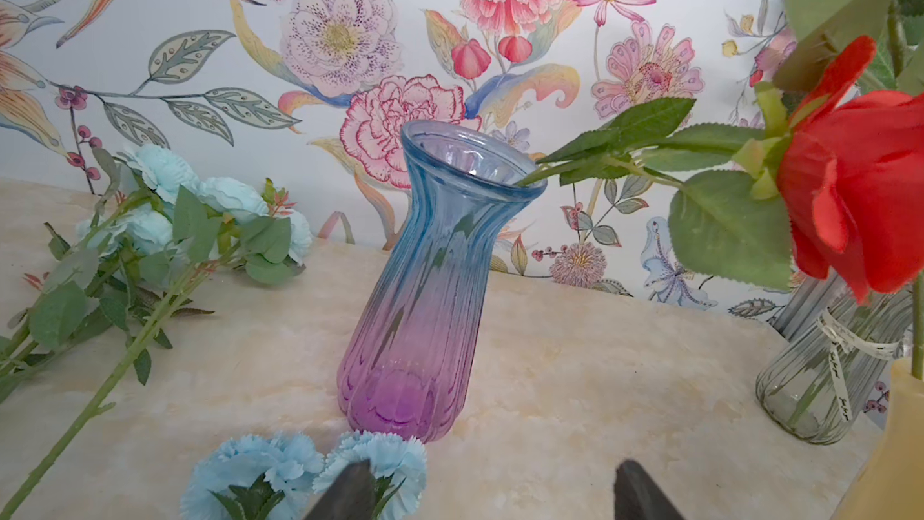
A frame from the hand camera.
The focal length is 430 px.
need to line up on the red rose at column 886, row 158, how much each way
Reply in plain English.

Just 11.5 cm to the right and 5.1 cm up.

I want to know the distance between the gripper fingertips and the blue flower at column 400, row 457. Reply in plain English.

My estimate: 20.6 cm.

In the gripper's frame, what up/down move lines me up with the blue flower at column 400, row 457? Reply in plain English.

For the arm to point straight at the blue flower at column 400, row 457, its up/down shift in the gripper's frame is 15.1 cm down.

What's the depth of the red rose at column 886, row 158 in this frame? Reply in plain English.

The red rose at column 886, row 158 sits about 12.7 cm away.

